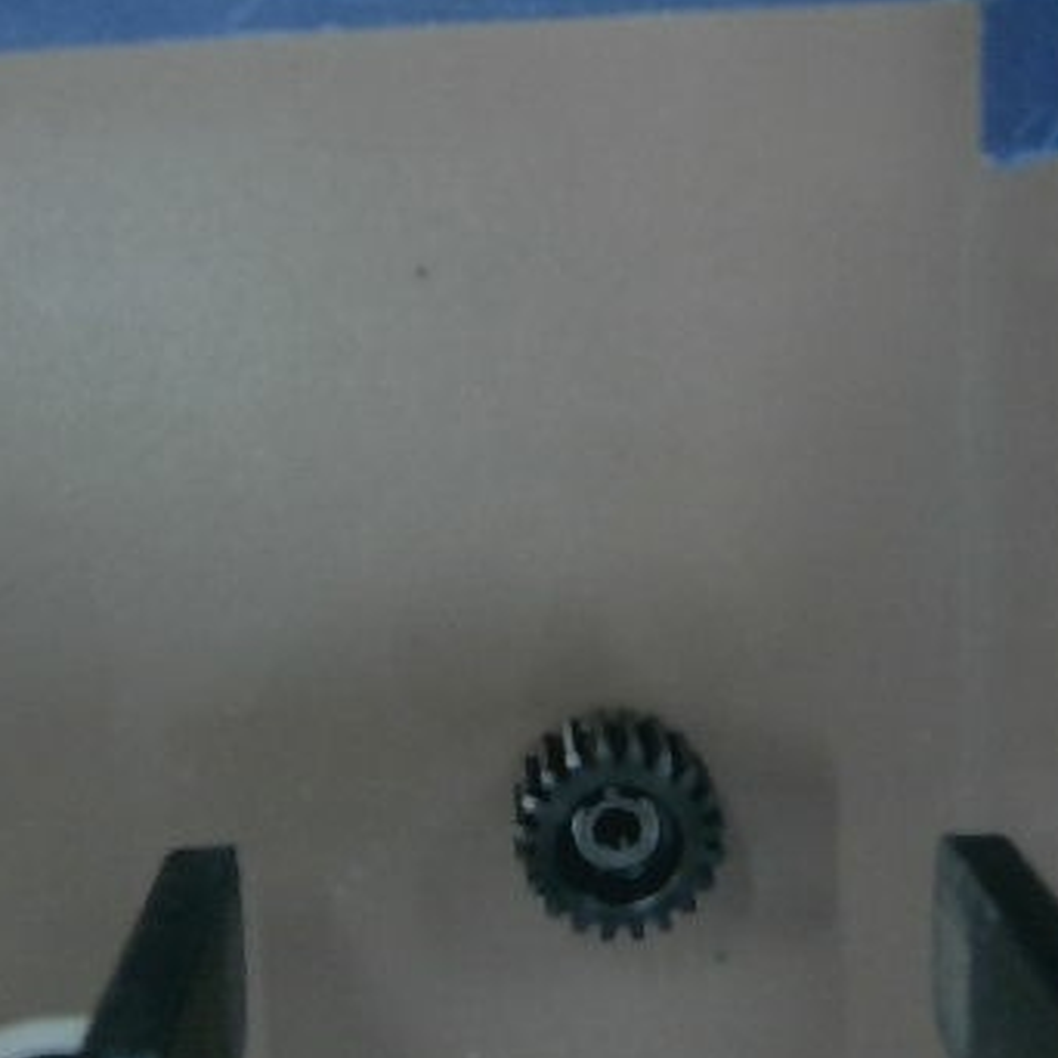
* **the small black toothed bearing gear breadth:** 22 millimeters
